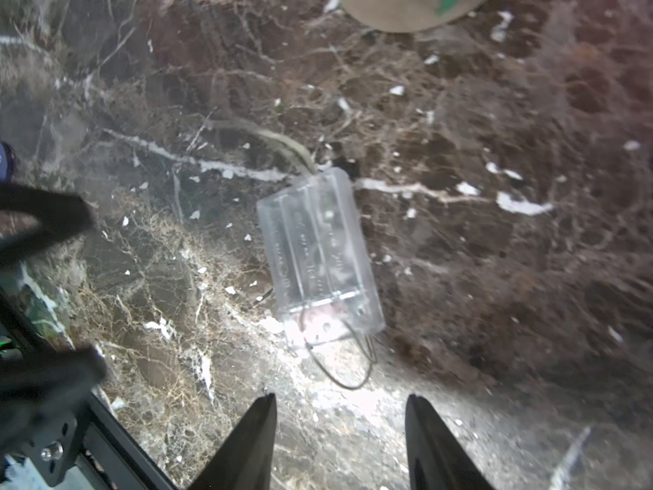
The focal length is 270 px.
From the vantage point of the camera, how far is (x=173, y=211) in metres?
0.199

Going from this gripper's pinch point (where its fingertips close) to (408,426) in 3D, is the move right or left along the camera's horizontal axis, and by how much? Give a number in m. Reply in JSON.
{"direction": "right", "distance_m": 0.023}

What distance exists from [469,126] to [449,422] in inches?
5.18

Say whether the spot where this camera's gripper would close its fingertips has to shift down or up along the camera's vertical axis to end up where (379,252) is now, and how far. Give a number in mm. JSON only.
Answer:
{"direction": "up", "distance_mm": 49}

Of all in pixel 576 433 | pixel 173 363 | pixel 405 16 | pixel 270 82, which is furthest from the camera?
pixel 173 363

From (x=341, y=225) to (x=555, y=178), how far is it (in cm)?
9.8

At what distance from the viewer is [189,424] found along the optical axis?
7.41 inches

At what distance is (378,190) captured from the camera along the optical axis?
144 millimetres

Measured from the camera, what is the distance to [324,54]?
158 mm

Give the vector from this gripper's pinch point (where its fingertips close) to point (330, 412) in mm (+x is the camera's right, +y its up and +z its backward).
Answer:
(-3, -34, -56)

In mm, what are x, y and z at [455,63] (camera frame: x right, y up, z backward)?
(63, 81, -131)

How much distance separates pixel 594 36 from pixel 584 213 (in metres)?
0.069

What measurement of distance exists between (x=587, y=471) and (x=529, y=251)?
88 mm

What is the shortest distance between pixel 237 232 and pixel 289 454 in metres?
0.127

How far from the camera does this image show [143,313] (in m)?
0.207

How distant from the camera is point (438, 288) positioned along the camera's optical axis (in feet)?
0.429

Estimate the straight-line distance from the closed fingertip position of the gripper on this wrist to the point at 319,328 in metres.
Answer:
0.060

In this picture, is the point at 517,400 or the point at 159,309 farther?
the point at 159,309

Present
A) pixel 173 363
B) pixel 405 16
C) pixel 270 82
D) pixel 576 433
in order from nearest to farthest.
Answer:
pixel 576 433, pixel 405 16, pixel 270 82, pixel 173 363

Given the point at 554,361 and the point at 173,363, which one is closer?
the point at 554,361

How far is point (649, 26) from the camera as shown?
0.340 feet

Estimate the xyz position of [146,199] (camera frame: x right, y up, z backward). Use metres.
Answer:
(-0.132, 0.031, -0.209)

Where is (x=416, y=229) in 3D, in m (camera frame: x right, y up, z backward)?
(0.045, 0.007, -0.136)

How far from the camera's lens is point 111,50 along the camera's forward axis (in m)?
0.228

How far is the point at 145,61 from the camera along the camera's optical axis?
0.213m

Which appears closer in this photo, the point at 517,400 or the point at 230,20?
the point at 517,400
